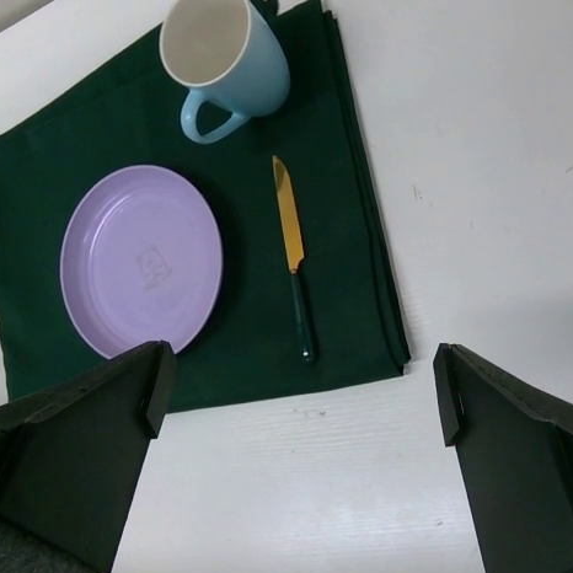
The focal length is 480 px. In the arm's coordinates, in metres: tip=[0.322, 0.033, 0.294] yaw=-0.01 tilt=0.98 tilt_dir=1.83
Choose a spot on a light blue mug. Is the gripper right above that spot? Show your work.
Light blue mug: at (220, 49)
Going straight down, the gripper lands at: (436, 333)
Gap right in the image ≈ -0.164 m
Gap up in the image ≈ 0.236 m
Image right, in the arm's axes = (cos(yaw), sin(yaw)) = (cos(-0.01), sin(-0.01)) = (1.000, -0.010)
Image up, in the arm's axes = (-sin(yaw), cos(yaw)) = (0.010, 1.000)
Move = gap right · image right + gap up · image up = -0.164 · (1.000, -0.010) + 0.236 · (0.010, 1.000) = (-0.162, 0.238) m
New position = tip + move = (0.322, 0.033) + (-0.162, 0.238) = (0.160, 0.271) m
Distance to move = √((-0.162)² + 0.238²) = 0.288 m
Lined up (within 0.02 m)? 0.288 ≥ 0.02, so no
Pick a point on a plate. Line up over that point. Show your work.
Plate: at (142, 251)
Going straight down, the gripper lands at: (436, 333)
Gap right in the image ≈ -0.298 m
Gap up in the image ≈ 0.080 m
Image right, in the arm's axes = (cos(yaw), sin(yaw)) = (cos(-0.01), sin(-0.01)) = (1.000, -0.010)
Image up, in the arm's axes = (-sin(yaw), cos(yaw)) = (0.010, 1.000)
Move = gap right · image right + gap up · image up = -0.298 · (1.000, -0.010) + 0.080 · (0.010, 1.000) = (-0.297, 0.083) m
New position = tip + move = (0.322, 0.033) + (-0.297, 0.083) = (0.025, 0.116) m
Distance to move = √((-0.297)² + 0.083²) = 0.308 m
Lined up to begin with (within 0.02 m)? 0.308 ≥ 0.02, so no
